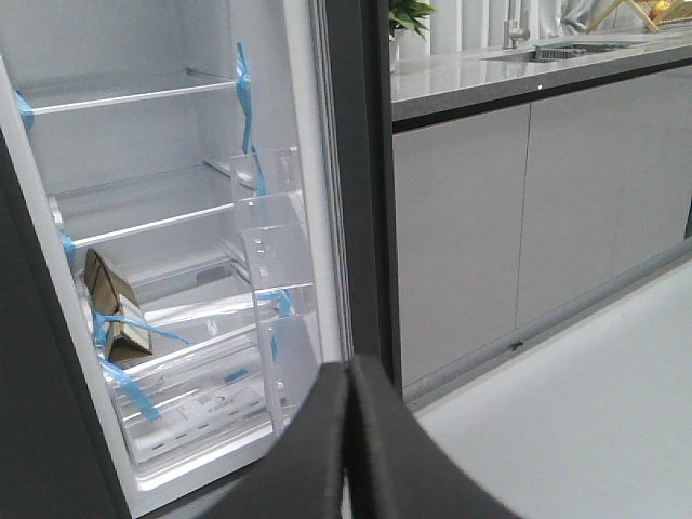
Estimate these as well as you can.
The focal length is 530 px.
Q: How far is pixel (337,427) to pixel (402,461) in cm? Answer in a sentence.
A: I'd say 1.4 centimeters.
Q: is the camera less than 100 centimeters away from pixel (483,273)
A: No.
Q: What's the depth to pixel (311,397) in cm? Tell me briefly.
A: Around 9.4 centimeters.
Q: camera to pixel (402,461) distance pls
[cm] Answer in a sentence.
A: The camera is 7.5 centimeters from pixel (402,461).
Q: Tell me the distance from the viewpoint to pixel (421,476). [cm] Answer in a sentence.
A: It's 7.1 centimeters away.
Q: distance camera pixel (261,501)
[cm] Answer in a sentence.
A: The camera is 6.5 centimeters from pixel (261,501).
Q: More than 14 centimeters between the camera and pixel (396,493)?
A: No.
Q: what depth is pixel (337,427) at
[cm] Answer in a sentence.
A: The depth is 8.5 centimeters.
